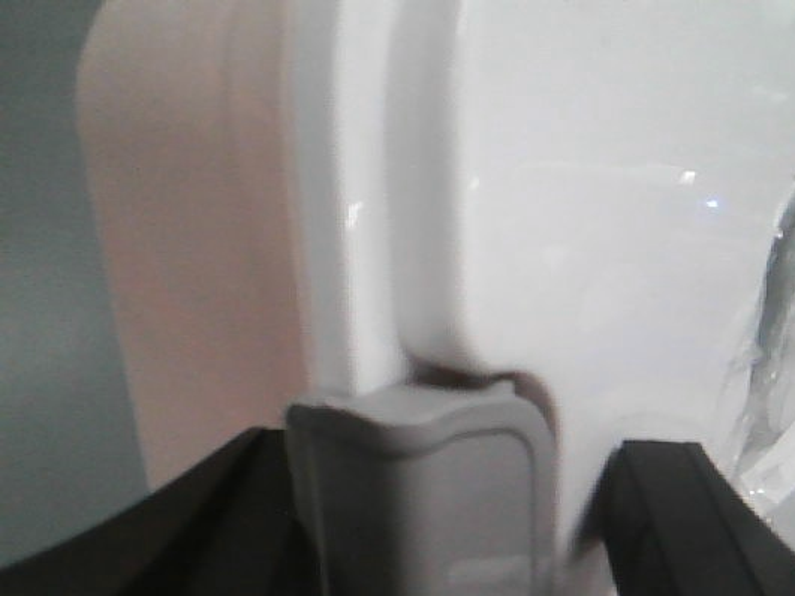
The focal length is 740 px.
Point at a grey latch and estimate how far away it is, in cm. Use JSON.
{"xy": [424, 482], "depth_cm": 8.4}
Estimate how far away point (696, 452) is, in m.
0.111
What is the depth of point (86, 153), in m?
0.113
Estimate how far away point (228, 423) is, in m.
0.118
